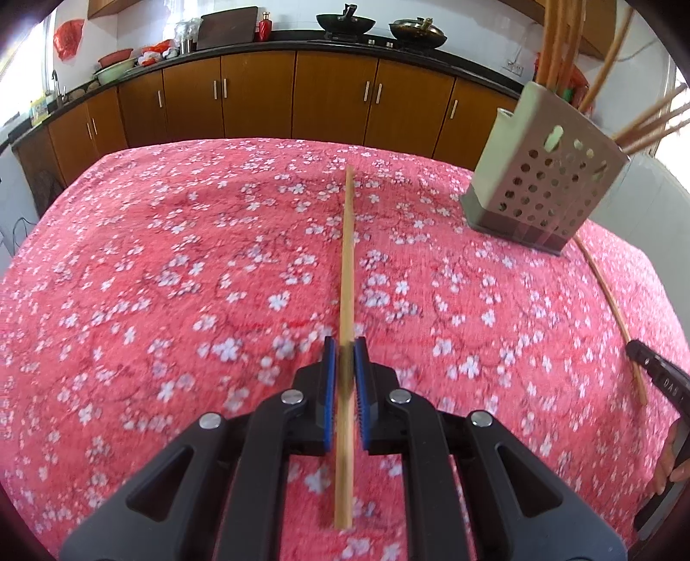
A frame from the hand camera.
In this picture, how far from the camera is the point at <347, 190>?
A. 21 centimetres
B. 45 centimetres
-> A. 21 centimetres
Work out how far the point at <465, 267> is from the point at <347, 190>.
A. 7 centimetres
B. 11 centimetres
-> B. 11 centimetres
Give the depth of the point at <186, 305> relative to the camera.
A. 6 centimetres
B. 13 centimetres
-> B. 13 centimetres
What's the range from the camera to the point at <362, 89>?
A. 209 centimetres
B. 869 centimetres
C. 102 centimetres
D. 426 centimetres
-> C. 102 centimetres
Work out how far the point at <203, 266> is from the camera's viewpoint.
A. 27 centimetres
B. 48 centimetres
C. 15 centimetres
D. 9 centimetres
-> C. 15 centimetres
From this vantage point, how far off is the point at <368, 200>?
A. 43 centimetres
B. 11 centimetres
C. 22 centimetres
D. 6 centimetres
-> C. 22 centimetres
